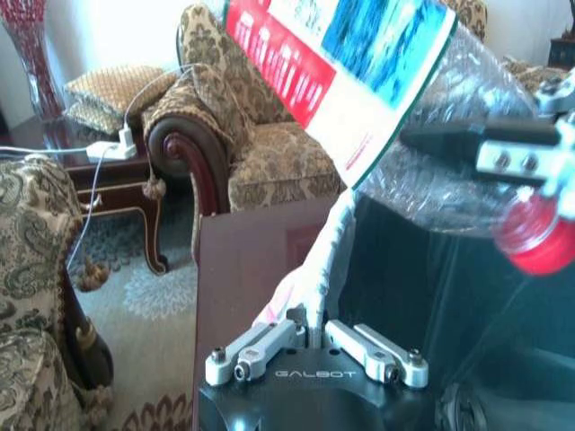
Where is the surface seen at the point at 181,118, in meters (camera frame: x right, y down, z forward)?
(-0.439, -0.289, 1.148)

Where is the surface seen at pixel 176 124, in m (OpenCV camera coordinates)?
(-0.457, -0.273, 1.148)

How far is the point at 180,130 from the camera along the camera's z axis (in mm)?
1154

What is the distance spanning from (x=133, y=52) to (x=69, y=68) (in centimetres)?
37.6

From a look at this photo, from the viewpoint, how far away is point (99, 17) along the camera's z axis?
5.533 feet

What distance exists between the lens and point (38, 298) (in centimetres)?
69.7

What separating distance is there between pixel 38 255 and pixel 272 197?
0.789 m

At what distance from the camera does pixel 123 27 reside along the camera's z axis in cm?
172.5

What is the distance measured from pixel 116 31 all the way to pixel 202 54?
1.978 ft

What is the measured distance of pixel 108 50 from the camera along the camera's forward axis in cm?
174.5

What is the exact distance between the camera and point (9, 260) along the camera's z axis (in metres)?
0.678

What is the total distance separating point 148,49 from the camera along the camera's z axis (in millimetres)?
1780

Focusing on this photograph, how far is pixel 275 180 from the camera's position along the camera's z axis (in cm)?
125.6

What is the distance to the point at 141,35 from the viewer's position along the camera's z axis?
175.3cm

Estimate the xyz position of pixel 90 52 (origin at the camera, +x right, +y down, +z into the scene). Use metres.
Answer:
(-1.208, -0.735, 1.730)
